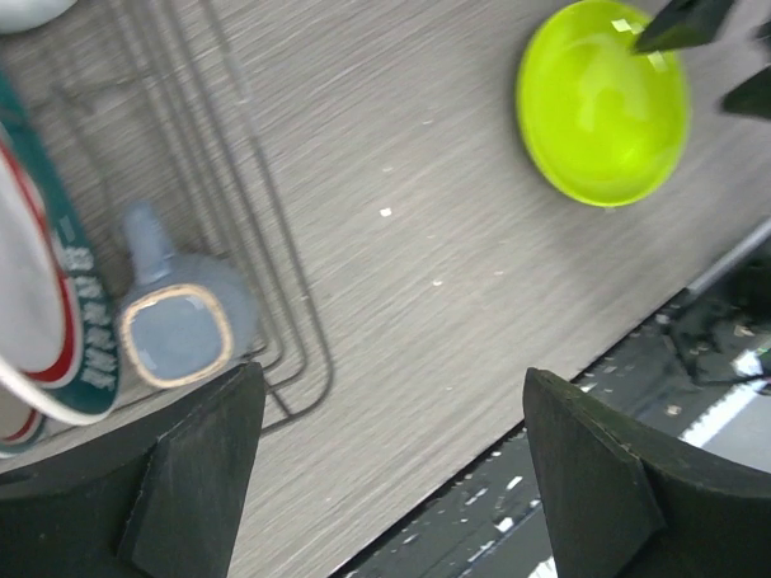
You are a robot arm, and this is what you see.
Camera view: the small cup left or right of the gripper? Left.
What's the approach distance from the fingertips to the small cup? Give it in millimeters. ~60 millimeters.
